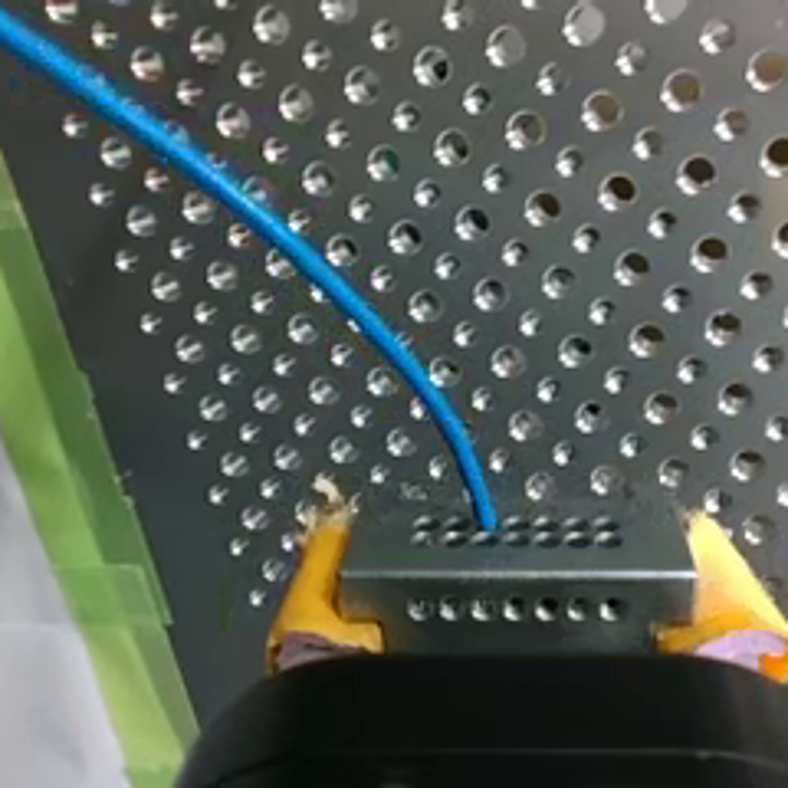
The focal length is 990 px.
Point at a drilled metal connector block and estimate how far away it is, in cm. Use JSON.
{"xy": [566, 582], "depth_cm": 10.8}
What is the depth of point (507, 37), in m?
0.244
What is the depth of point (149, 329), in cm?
30.9
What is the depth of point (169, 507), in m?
0.336
